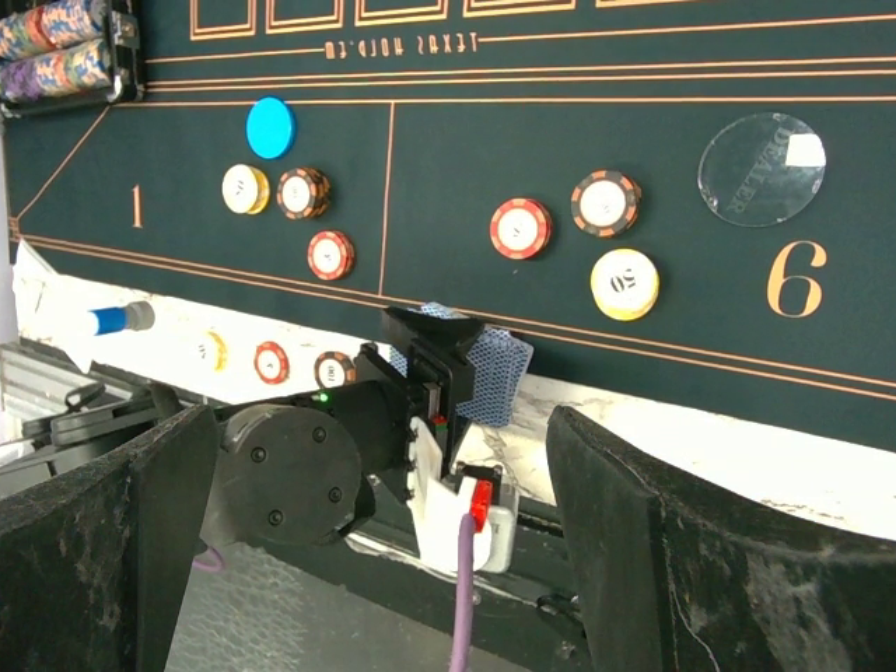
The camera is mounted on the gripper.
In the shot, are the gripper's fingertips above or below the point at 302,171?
Below.
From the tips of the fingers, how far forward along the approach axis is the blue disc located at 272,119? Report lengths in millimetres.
393
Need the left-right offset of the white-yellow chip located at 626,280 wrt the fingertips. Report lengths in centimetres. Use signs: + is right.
+14.4
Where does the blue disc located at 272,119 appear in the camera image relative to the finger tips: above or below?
Above.
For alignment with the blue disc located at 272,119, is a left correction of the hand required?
Yes.
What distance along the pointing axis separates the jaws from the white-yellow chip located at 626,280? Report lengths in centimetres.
19.1
